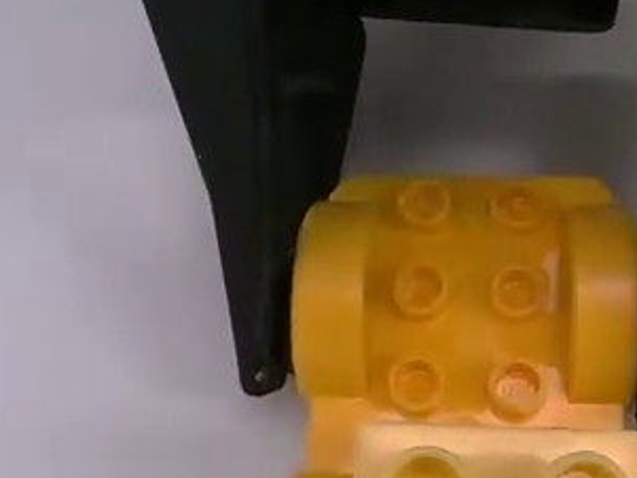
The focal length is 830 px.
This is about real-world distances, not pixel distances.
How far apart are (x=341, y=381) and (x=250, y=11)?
0.187ft

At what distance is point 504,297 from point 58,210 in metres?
0.099

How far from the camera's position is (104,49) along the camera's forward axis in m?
0.199

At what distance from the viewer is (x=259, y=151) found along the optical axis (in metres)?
0.130

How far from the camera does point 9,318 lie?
173mm

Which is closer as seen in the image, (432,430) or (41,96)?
(432,430)

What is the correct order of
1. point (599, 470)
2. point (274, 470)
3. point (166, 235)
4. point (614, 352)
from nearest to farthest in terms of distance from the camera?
point (599, 470) < point (614, 352) < point (274, 470) < point (166, 235)

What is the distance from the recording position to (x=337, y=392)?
133 millimetres

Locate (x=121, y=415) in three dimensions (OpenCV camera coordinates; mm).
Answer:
(-36, 33, 160)

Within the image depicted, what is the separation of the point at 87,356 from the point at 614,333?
10.1 cm

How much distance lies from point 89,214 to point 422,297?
0.265ft

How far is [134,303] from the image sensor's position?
17.0cm

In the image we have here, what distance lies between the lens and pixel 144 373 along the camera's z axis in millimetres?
163

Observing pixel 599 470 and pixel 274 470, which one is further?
pixel 274 470

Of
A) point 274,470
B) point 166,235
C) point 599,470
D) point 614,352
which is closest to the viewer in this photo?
point 599,470

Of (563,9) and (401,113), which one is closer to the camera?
(563,9)

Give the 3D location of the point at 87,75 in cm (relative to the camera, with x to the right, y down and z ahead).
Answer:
(-5.0, -3.6, 19.7)

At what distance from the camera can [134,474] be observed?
0.155 meters

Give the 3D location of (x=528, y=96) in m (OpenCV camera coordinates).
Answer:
(0.046, -0.031, 0.179)

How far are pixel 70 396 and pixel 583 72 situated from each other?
12.5cm

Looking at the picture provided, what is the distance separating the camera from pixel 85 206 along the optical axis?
0.596 feet

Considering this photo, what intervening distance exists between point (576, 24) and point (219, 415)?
3.95 inches

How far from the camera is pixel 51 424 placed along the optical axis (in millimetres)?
161
